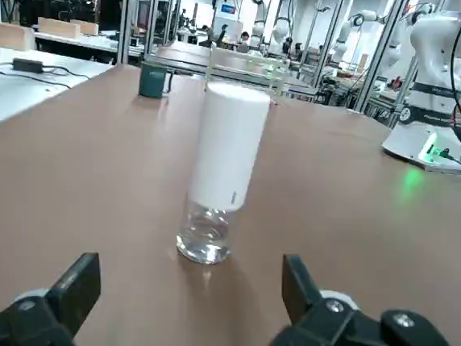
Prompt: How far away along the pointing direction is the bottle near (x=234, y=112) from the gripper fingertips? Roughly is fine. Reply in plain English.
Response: In the pointing direction, the distance still to close between the jaws and the bottle is 122 mm.

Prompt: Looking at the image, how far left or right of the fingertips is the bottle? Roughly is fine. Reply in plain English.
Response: The arm's lateral step to align the jaws with the bottle is 27 mm to the right.

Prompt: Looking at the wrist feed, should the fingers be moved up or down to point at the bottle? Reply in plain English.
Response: Judging by the wrist camera, the tool tip reaches alignment with the bottle by moving up.

